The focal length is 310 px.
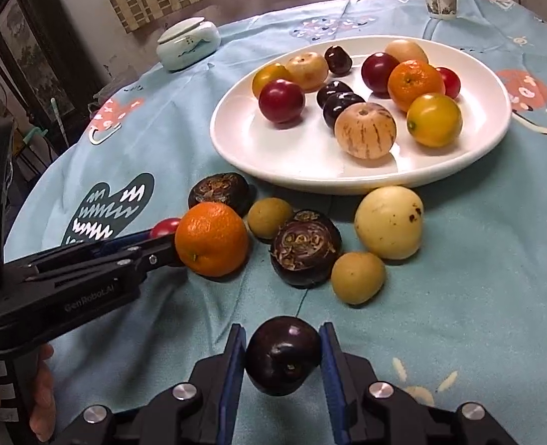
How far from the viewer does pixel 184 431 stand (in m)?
0.061

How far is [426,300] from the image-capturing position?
0.455 feet

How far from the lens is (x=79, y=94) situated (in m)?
1.350

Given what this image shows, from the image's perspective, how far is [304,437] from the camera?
0.112 metres

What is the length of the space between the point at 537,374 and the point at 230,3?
4.642 feet

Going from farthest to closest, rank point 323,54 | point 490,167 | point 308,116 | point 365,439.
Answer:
point 323,54, point 308,116, point 490,167, point 365,439

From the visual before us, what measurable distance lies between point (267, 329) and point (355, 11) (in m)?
0.630

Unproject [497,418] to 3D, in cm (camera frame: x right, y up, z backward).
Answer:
(9.8, -8.3, -8.7)

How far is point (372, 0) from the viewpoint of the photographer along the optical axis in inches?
21.08

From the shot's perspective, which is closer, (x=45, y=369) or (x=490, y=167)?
(x=45, y=369)

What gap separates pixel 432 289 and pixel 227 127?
0.685ft

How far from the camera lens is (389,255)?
149 mm

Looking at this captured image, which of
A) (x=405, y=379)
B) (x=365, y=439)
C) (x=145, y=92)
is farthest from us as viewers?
(x=145, y=92)

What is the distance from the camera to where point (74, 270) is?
0.396 ft

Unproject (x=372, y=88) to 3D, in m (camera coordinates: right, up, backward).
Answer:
(0.088, 0.124, -0.252)

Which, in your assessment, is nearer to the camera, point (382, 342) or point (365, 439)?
point (365, 439)

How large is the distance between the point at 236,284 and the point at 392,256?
9.1 centimetres

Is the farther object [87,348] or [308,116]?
[308,116]

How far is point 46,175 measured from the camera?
435 mm

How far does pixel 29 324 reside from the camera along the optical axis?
3.61 inches

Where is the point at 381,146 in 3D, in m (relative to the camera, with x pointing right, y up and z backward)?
(0.069, 0.050, -0.186)

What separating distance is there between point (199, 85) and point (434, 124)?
14.78 inches

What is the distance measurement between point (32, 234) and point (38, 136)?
1.624m
